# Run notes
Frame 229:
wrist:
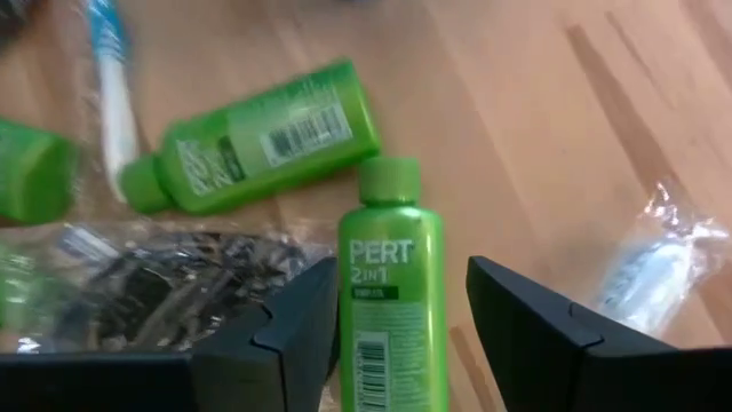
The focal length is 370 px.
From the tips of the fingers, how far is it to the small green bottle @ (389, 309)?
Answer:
Approx. 0.5 in.
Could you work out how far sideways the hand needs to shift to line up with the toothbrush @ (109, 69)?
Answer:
Left: 4.9 in.
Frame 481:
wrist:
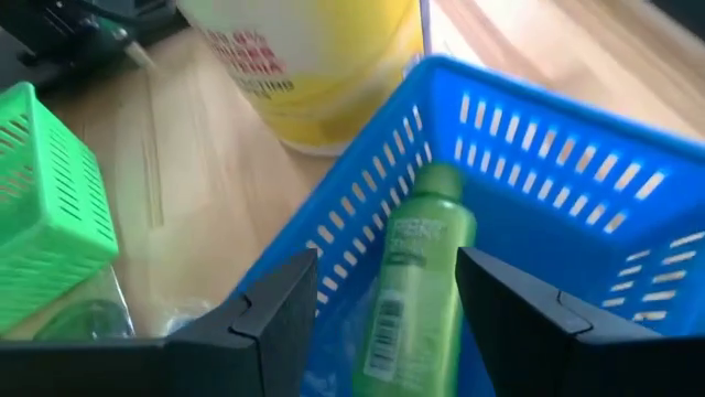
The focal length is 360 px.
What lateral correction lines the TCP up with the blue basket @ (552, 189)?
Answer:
Right: 2.5 in.
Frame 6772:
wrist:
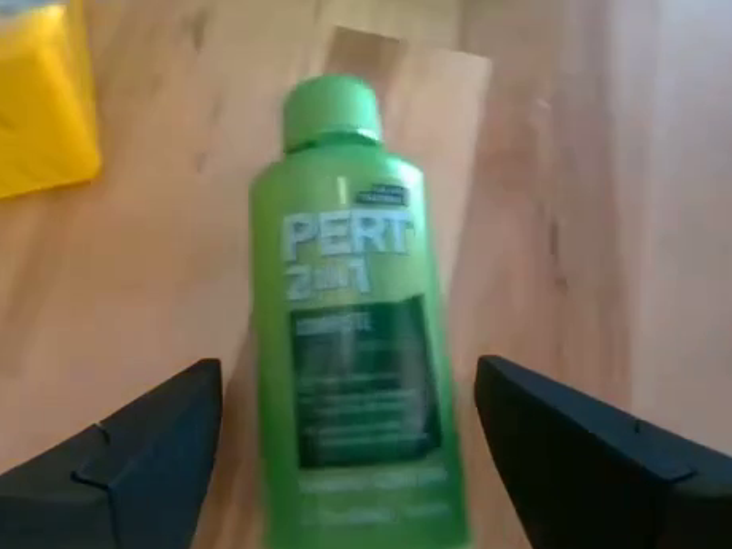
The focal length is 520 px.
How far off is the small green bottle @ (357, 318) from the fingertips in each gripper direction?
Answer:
Left: 0.1 in, up: 0.8 in and back: 0.6 in.
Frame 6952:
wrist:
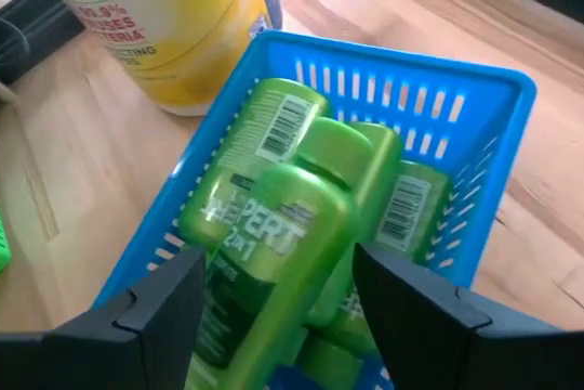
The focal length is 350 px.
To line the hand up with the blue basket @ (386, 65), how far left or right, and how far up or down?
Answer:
Right: 1.7 in and up: 2.2 in.
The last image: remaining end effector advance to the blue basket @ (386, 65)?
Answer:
Approx. 2.0 in.
